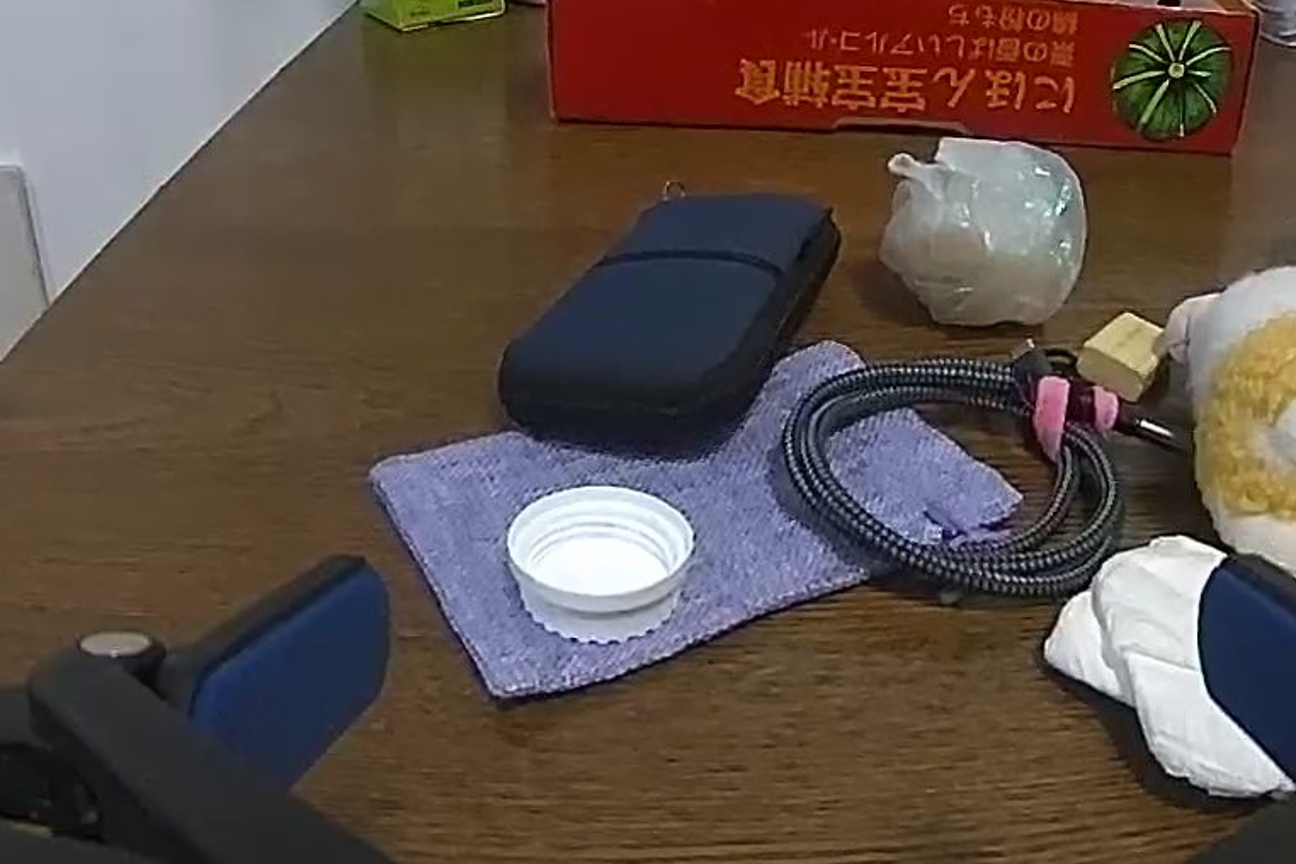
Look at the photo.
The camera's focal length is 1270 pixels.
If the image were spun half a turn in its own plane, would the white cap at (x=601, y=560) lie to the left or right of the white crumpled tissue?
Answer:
right
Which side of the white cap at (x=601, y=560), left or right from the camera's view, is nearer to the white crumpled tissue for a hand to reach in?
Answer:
right
